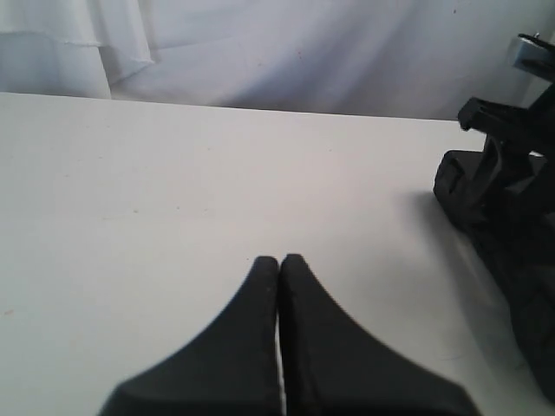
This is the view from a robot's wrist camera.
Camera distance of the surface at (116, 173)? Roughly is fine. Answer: About 20 in.
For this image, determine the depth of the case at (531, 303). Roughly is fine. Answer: 12 in or so.
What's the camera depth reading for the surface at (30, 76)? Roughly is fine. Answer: It's roughly 32 in from the lens.
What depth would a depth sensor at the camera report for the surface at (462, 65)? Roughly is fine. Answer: 34 in from the camera.
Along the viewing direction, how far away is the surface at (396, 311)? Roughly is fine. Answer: 14 in or so.
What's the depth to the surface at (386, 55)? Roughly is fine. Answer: Somewhere near 33 in.
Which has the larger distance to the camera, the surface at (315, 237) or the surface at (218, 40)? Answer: The surface at (218, 40), by depth.
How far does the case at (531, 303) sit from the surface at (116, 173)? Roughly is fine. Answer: Close to 17 in.
